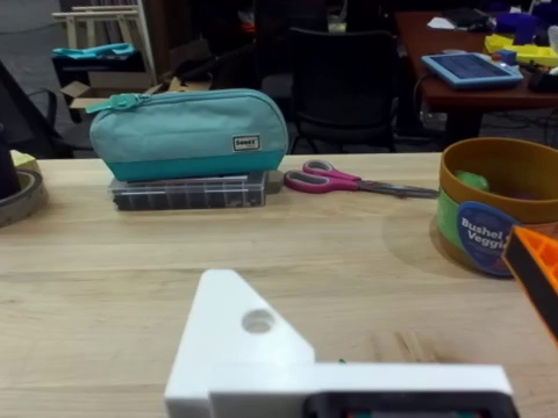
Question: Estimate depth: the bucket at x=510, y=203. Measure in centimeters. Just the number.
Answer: 35.4

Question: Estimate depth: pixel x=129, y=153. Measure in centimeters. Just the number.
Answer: 54.2

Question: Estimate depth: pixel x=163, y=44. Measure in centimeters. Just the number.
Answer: 310.8

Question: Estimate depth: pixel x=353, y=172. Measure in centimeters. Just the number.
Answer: 61.4

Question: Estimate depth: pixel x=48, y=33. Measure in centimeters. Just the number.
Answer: 432.4

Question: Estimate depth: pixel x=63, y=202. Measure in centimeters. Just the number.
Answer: 57.7

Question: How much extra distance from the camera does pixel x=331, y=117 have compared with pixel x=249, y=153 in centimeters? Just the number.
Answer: 135.5

